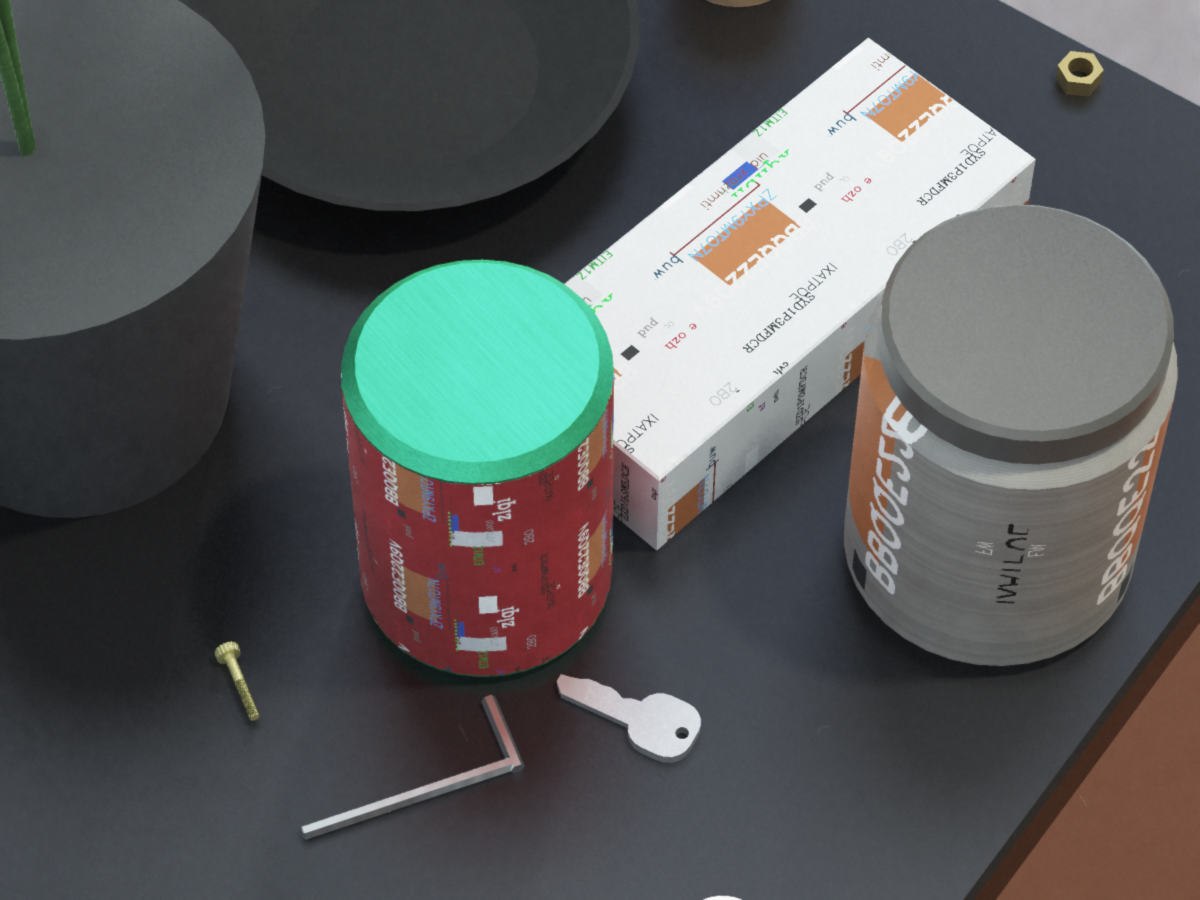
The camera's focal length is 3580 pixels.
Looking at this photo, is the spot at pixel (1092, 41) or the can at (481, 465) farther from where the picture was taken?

The spot at pixel (1092, 41).

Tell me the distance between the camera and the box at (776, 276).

107.1 cm.

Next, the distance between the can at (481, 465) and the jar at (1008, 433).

13.9 cm.

